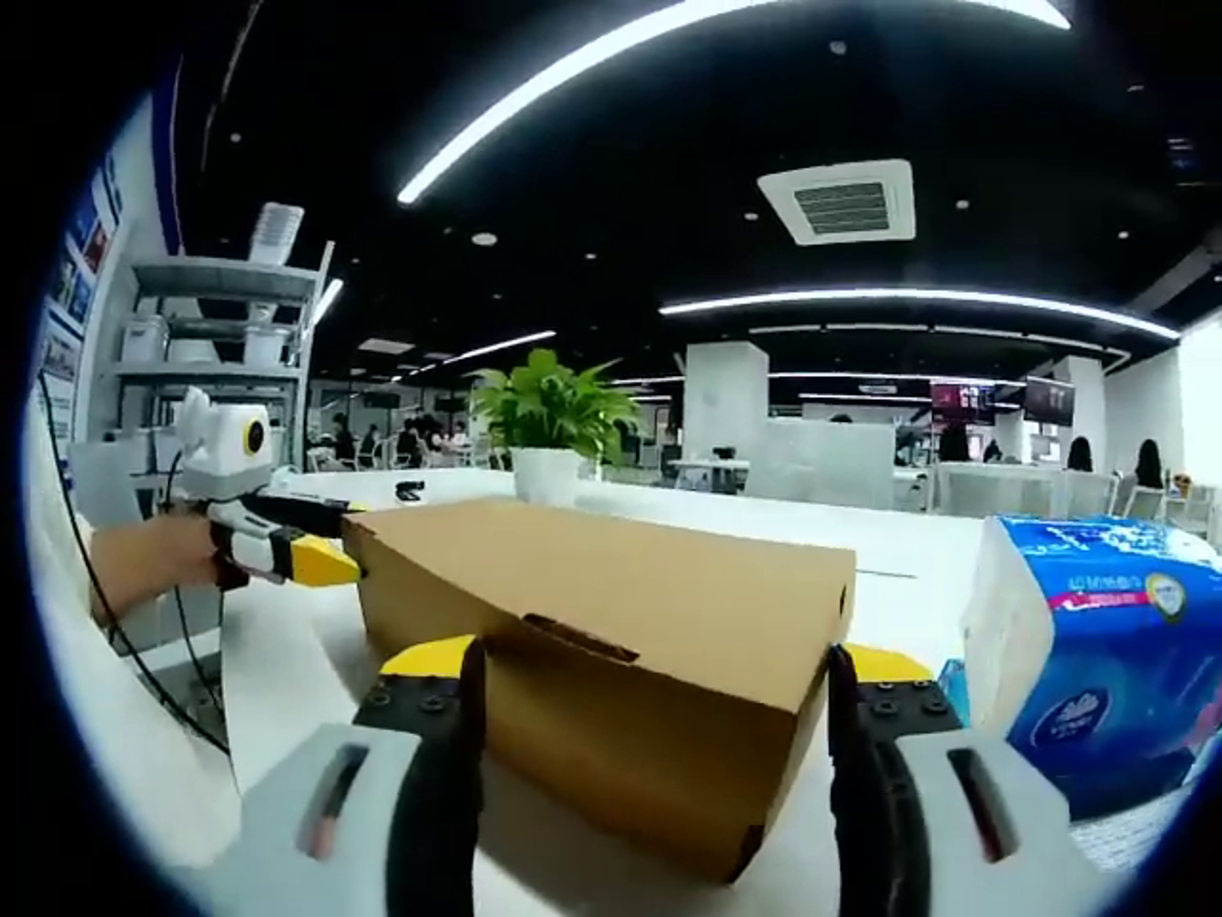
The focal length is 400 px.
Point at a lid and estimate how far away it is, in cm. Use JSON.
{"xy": [732, 616], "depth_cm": 11.6}
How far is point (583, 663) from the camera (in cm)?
9.6
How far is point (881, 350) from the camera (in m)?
4.685
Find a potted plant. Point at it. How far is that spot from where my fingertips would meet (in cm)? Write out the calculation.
Where the fingertips would meet: pixel (676, 629), depth ≈ 12.8 cm
Potted plant: pixel (554, 415), depth ≈ 78.4 cm
Ahead = object depth − fingertip depth = 78.4 − 12.8 = 65.6 cm
Right of the fingertips ≈ -18.7 cm
Down from the fingertips ≈ -15.4 cm
Total distance = √(ahead² + right² + down²) = √(65.6² + (-18.7)² + (-15.4)²) = 69.9 cm
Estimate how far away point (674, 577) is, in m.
0.152
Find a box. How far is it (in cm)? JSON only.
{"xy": [655, 650], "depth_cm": 9.5}
